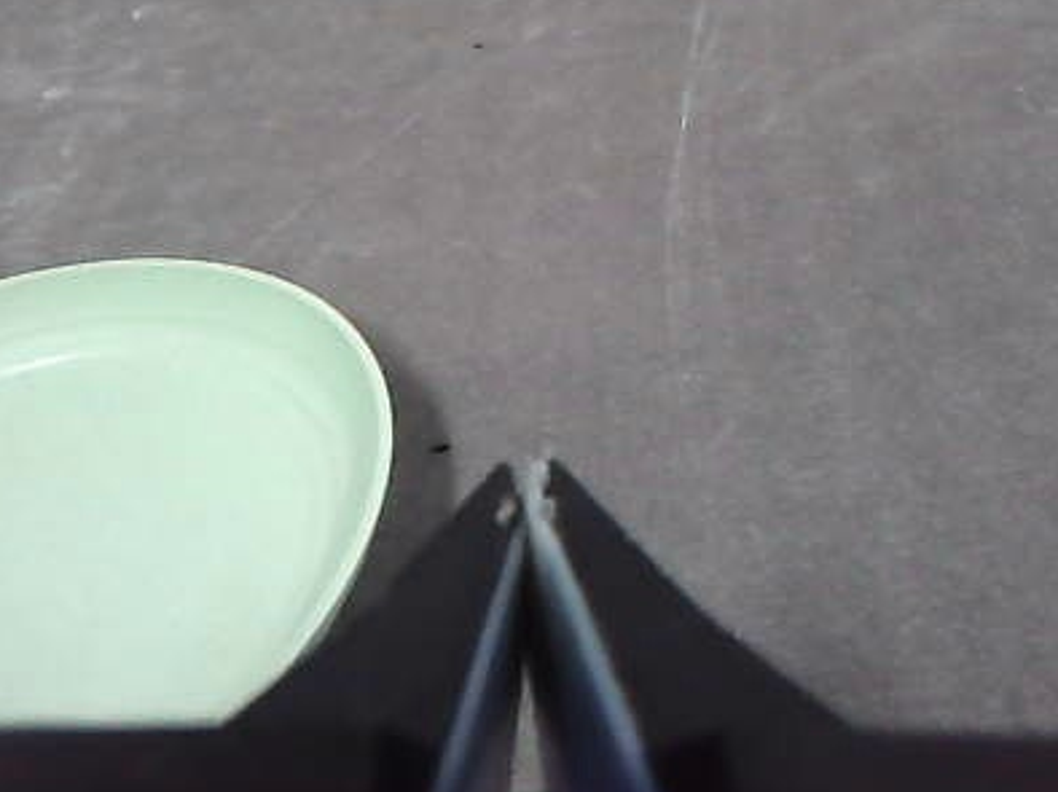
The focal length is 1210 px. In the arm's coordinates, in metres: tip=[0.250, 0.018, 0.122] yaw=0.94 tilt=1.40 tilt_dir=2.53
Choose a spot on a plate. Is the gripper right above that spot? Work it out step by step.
Plate: at (63, 492)
Spot straight below the gripper: below the image
Error right in the image ≈ -0.130 m
Error up in the image ≈ 0.135 m
Image right, in the arm's axes = (cos(yaw), sin(yaw)) = (cos(0.94), sin(0.94)) = (0.590, 0.808)
Image up, in the arm's axes = (-sin(yaw), cos(yaw)) = (-0.808, 0.590)
Move = error right * image right + error up * image up = -0.130 * (0.590, 0.808) + 0.135 * (-0.808, 0.590) = (-0.186, -0.025) m
New position = tip + move = (0.250, 0.018) + (-0.186, -0.025) = (0.064, -0.007) m
Distance to move = sqrt((-0.186)^2 + (-0.025)^2) = 0.188 m
Lined up (within 0.02 m)? 0.188 >= 0.02, so no
